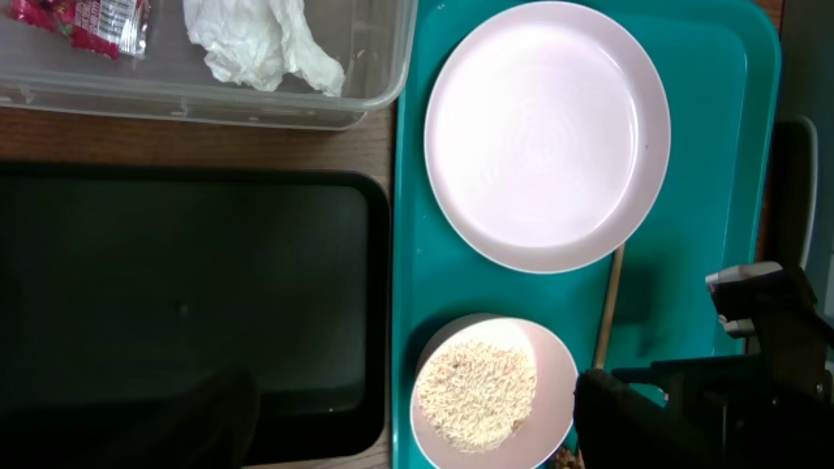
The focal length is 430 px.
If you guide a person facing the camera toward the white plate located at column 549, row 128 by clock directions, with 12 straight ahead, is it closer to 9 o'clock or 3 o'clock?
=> 9 o'clock
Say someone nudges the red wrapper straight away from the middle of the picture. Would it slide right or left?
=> left
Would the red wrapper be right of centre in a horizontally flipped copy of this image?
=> yes
